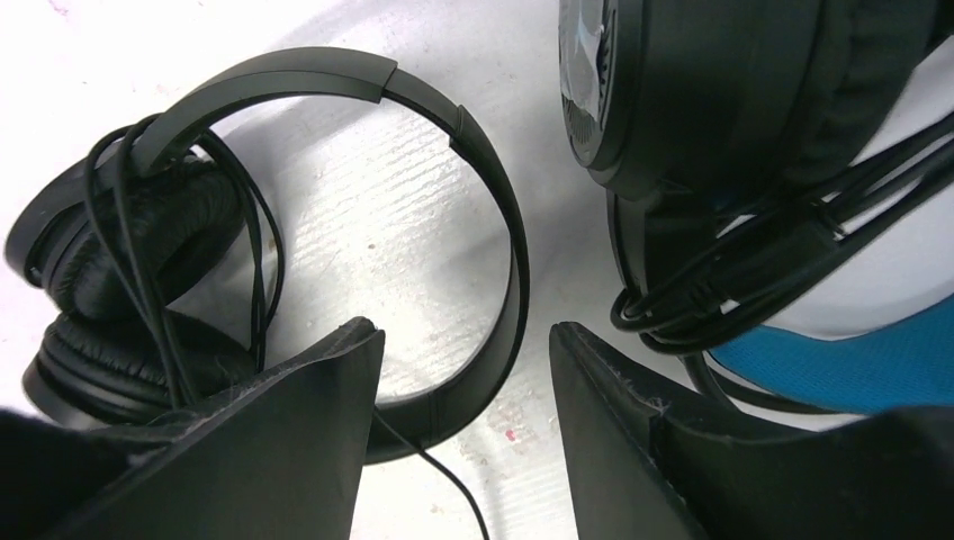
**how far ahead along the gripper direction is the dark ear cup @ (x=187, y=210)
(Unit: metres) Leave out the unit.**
0.031

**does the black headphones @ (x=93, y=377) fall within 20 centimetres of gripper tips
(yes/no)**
Yes

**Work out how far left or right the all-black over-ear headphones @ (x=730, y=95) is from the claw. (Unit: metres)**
right by 0.052

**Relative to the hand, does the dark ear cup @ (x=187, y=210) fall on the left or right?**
left

